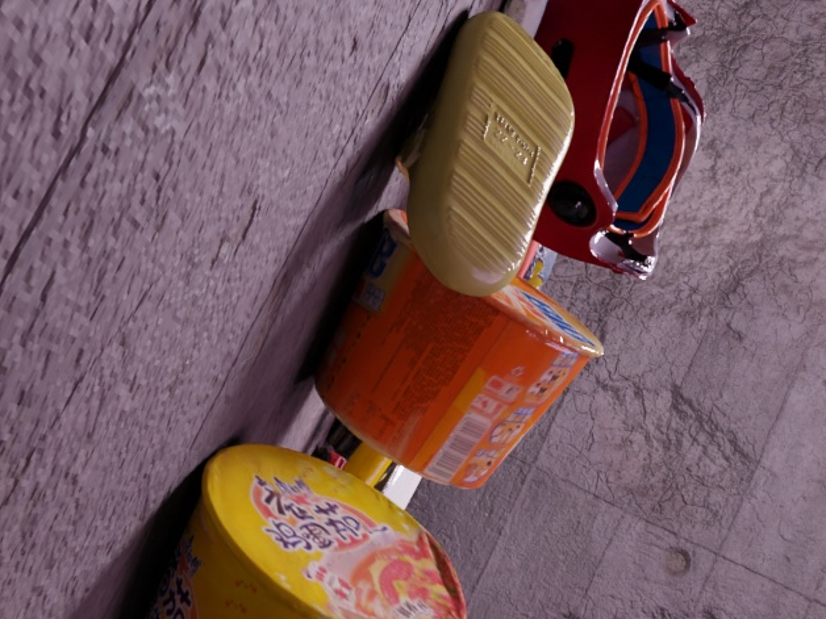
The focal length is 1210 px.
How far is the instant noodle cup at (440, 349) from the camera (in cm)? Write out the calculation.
Endpoints: (381, 225), (601, 353)
True size ≈ 15.0 cm
Size in the image = √((601 - 381)² + (353 - 225)²) = 255 px
Distance = focal length × true size / size in the image = 1210 × 15.0 / 255 = 71.2 cm
